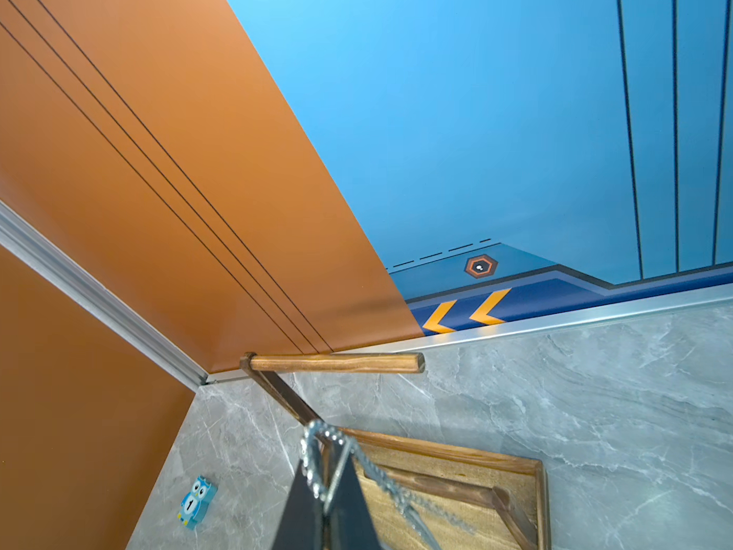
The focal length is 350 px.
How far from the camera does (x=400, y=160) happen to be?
1.485ft

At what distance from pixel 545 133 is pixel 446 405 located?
1.224ft

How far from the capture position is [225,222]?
0.554m

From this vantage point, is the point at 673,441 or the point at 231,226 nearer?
the point at 673,441

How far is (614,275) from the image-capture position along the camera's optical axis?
54.3 cm

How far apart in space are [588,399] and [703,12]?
391mm

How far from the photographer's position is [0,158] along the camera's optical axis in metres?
0.514

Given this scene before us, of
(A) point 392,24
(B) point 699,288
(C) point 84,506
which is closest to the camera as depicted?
(A) point 392,24

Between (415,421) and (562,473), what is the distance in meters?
0.191

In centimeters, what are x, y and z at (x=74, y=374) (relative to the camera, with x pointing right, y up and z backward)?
(-60.0, -18.9, -66.3)

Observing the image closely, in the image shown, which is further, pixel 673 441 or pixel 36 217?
pixel 36 217

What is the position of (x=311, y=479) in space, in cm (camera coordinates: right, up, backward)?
(-1.3, -4.2, -7.9)

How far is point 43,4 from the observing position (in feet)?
1.172

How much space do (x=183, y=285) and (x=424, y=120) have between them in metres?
0.549

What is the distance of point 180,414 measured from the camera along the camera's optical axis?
0.855 m

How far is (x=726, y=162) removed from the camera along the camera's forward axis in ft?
1.389

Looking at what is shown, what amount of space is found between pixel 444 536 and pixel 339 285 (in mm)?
354

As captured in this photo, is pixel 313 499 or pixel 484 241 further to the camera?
pixel 484 241

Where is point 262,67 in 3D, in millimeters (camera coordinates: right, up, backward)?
(-122, 226, -388)

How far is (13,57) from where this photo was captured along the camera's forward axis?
40.2 centimetres

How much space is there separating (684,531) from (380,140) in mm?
475

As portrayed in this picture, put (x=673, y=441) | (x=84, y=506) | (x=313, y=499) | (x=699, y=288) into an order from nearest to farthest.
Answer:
(x=313, y=499)
(x=673, y=441)
(x=699, y=288)
(x=84, y=506)

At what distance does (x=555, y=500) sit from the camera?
1.436ft
